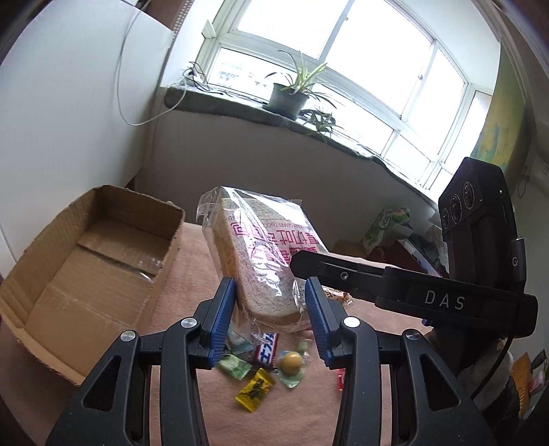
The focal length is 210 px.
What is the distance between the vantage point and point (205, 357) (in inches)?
2.53

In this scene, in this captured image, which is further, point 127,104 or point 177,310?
point 127,104

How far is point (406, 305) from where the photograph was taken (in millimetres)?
73

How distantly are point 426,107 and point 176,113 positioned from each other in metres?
2.059

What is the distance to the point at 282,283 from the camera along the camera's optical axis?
0.422ft

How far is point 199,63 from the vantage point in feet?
3.189

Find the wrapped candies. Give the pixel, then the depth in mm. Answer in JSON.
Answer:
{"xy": [256, 395], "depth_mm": 173}

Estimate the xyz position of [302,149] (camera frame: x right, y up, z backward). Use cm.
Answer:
(11.8, 29.0, -73.3)

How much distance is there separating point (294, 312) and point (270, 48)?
1520 mm

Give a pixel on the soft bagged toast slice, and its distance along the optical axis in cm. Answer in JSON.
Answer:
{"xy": [264, 261], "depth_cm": 13.3}

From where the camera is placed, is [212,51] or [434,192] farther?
[434,192]

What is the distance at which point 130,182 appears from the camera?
2.163 feet

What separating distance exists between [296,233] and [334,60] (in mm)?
1610

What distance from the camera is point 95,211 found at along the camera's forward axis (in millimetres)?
254

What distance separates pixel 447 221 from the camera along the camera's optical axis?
0.128 meters

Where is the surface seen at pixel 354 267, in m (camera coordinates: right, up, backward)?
(0.048, -0.022, -0.114)

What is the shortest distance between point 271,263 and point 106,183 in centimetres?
53.9

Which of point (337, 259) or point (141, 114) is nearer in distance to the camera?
point (337, 259)

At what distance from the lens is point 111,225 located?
0.271 meters

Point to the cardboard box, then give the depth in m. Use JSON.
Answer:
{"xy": [93, 261], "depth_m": 0.212}
